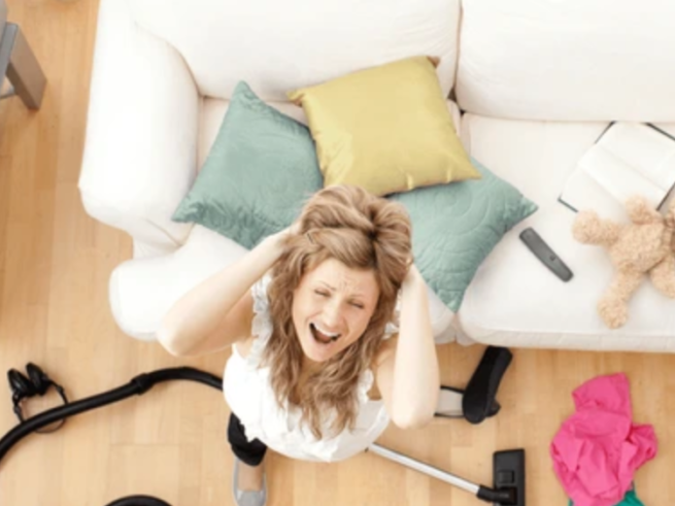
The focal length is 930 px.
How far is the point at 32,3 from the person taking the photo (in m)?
3.08

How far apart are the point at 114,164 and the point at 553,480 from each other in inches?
59.8

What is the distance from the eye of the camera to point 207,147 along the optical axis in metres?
2.46

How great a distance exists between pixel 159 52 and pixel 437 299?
93cm

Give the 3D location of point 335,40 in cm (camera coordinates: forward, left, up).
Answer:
(229, 0, 52)

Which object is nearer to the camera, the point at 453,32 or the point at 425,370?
the point at 425,370

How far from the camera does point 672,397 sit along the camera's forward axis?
8.98 ft

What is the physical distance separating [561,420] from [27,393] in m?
1.56

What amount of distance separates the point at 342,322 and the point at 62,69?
187 centimetres

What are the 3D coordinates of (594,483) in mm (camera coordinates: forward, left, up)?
(2578, -720, -648)

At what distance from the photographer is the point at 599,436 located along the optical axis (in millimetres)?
2655

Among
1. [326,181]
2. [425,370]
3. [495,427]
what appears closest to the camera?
[425,370]

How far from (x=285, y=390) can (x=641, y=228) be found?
0.99 m

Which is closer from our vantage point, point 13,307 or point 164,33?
point 164,33

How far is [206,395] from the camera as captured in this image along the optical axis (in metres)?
2.75

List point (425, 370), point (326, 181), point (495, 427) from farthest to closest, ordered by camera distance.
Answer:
point (495, 427) → point (326, 181) → point (425, 370)

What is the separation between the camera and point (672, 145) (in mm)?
2418

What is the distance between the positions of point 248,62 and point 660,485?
5.49 ft

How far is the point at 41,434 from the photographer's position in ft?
8.97

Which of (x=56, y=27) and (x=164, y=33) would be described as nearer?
(x=164, y=33)

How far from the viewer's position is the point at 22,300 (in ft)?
9.29

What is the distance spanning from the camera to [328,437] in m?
1.95

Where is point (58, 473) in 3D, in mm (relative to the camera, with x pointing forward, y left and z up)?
(2710, 805, -637)
